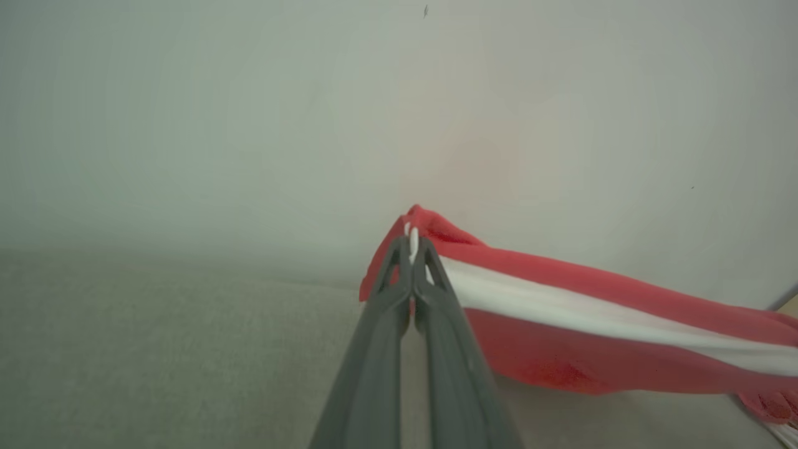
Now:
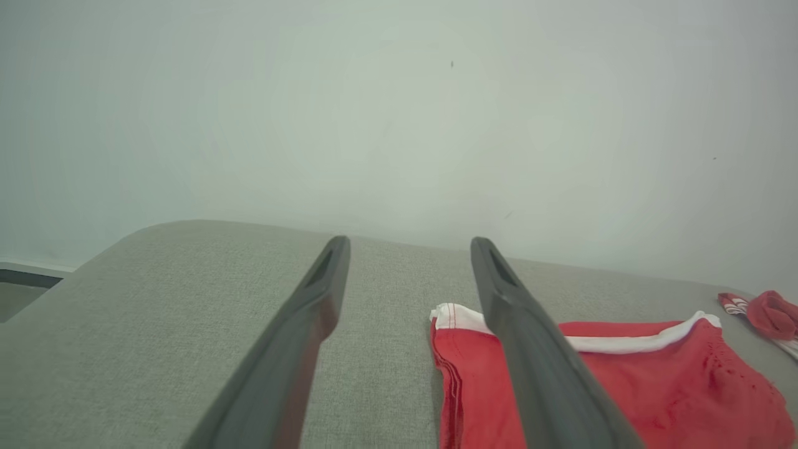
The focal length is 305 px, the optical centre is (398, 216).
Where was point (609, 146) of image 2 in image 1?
[605, 180]
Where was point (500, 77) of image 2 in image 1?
[508, 60]
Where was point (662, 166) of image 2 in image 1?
[648, 211]
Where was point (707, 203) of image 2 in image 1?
[672, 254]
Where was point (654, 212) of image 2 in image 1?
[624, 259]
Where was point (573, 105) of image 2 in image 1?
[583, 122]
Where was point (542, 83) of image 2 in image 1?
[558, 83]
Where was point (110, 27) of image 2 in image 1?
out of view
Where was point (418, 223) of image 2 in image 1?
[355, 245]
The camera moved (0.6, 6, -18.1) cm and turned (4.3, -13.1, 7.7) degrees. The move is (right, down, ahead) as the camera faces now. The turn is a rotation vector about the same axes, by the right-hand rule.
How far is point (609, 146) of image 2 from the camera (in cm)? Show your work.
In image 1: (605, 180)
Lens distortion: small
Corrected for the turn = (605, 180) rotated by (-4.3, 13.1, -7.7) degrees = (717, 160)
Shift in x = 717 − 609 = 108 px
Pixels from centre = 717 − 398 = 319 px
Depth = (focal length × move right − pixels from centre × move ahead) ÷ shift = (305 × 0.6 − 319 × (-18.1)) ÷ 108 = (183 − (-5773.9)) ÷ 108 = 5956.9 ÷ 108 = 55.2 cm
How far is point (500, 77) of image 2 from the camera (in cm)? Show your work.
In image 1: (508, 60)
Lens distortion: small
Corrected for the turn = (508, 60) rotated by (-4.3, 13.1, -7.7) degrees = (566, 54)
Shift in x = 566 − 500 = 66 px
Pixels from centre = 566 − 398 = 168 px
Depth = (focal length × move right − pixels from centre × move ahead) ÷ shift = (305 × 0.6 − 168 × (-18.1)) ÷ 66 = (183 − (-3040.8)) ÷ 66 = 3223.8 ÷ 66 = 48.8 cm
